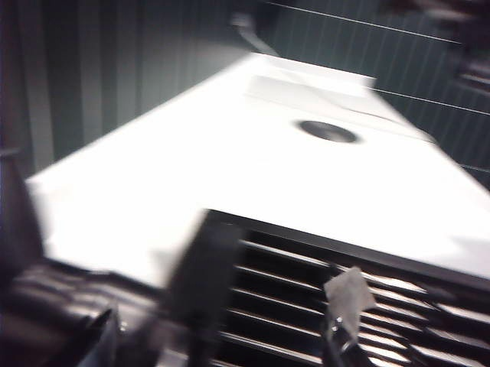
The dark lever @ <203, 284> lies roughly 19.6 cm from the fingertips.
